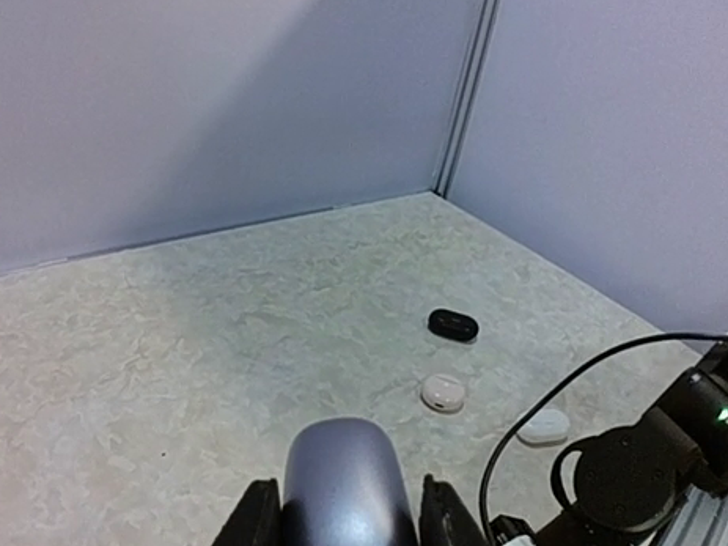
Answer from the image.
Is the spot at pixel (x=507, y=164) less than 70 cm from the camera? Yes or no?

No

